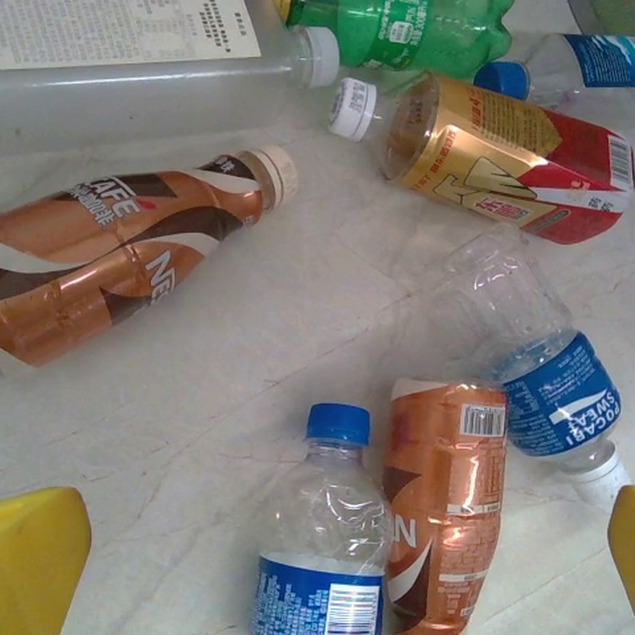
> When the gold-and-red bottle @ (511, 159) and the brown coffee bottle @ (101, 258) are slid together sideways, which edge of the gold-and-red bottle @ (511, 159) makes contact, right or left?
Left.
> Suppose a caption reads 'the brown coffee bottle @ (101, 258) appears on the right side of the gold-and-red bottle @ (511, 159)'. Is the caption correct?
No.
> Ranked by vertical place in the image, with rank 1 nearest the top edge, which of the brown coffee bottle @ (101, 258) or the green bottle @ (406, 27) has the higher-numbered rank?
The brown coffee bottle.
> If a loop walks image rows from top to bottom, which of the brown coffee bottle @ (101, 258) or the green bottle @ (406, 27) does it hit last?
The brown coffee bottle.
